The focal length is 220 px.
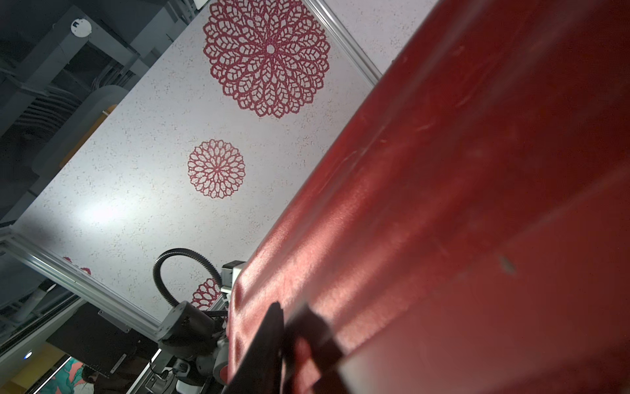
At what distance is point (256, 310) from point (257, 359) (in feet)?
0.183

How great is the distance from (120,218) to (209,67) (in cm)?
49.1

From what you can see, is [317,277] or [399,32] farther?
[399,32]

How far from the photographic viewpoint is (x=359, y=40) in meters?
0.690

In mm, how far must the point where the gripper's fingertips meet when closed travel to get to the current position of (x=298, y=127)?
672

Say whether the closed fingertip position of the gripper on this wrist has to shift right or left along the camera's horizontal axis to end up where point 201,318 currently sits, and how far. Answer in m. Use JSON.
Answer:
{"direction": "left", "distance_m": 0.166}

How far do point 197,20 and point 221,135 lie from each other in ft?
0.966

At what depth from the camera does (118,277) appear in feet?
2.220

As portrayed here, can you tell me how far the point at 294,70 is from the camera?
68.3 centimetres

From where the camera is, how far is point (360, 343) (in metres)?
0.074

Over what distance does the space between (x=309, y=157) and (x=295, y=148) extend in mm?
55

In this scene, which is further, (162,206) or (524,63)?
(162,206)

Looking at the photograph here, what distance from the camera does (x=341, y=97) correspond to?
2.384 ft

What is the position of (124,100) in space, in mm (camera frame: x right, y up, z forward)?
(-520, 240, 609)

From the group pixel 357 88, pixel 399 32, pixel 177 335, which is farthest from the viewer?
pixel 357 88

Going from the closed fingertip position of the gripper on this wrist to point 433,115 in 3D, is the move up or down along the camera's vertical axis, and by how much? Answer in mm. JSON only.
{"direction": "up", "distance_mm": 76}

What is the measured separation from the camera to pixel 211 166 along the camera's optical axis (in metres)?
0.681

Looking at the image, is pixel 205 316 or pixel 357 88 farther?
pixel 357 88

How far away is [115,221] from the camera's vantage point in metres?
0.650

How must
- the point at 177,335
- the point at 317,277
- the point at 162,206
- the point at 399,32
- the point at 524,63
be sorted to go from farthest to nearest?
the point at 162,206 → the point at 399,32 → the point at 177,335 → the point at 317,277 → the point at 524,63

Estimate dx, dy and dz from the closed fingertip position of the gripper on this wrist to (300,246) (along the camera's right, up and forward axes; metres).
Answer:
(-0.006, 0.026, 0.014)

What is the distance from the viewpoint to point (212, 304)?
74.5cm

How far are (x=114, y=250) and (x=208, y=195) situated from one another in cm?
31.3

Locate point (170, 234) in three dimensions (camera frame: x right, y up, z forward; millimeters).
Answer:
(-441, -119, 688)

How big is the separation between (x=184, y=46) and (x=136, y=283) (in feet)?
2.226

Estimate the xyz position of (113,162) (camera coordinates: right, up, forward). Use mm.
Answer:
(-564, 83, 625)

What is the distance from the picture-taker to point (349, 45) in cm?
68.7
